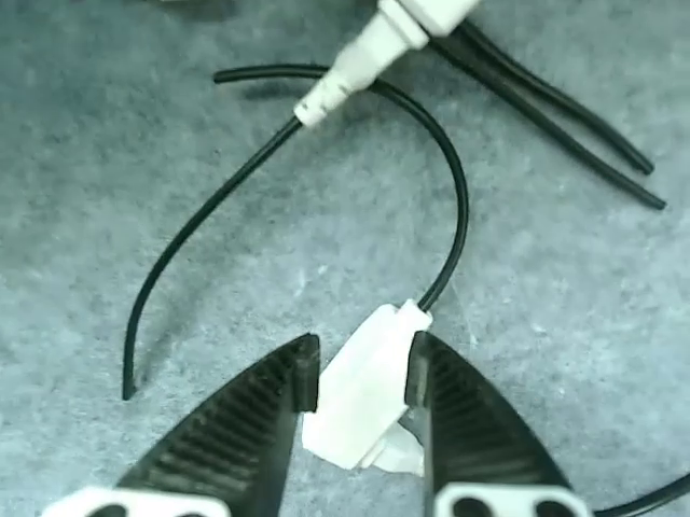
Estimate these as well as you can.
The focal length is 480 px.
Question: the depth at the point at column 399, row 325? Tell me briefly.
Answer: It's about 6 in away.

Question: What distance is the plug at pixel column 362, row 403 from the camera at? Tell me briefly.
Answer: Depth: 6 in.

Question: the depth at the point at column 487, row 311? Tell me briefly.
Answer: Depth: 7 in.

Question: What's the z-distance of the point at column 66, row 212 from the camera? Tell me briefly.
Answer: Estimated at 7 in.

